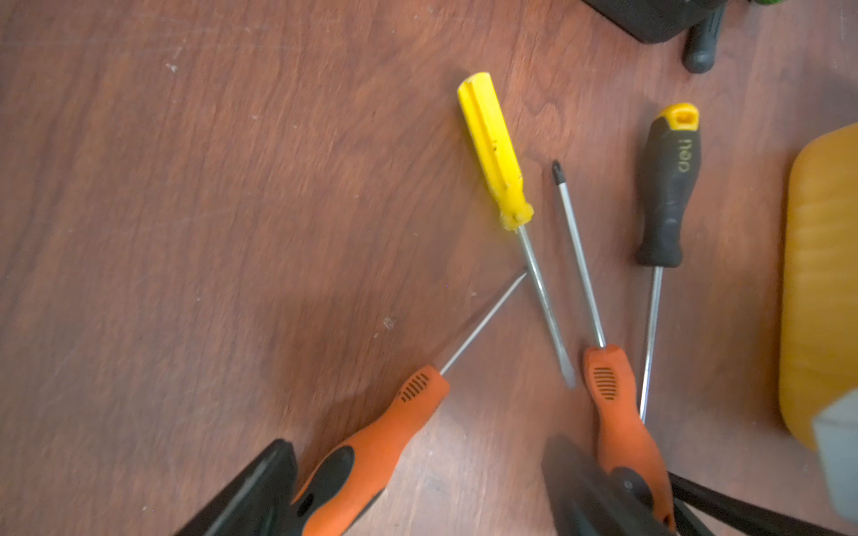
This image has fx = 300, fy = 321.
If you numbered the yellow-handled screwdriver seen at 495,148 and the black-handled screwdriver seen at 668,194 from left to right, which would get number 1: the yellow-handled screwdriver seen at 495,148 or the black-handled screwdriver seen at 668,194?
a. the black-handled screwdriver b. the yellow-handled screwdriver
Answer:
b
Assuming x increases rightward, does the black-handled screwdriver seen at 668,194 have a larger x-coordinate than the image's centre pixel?
a. no b. yes
Answer:
b
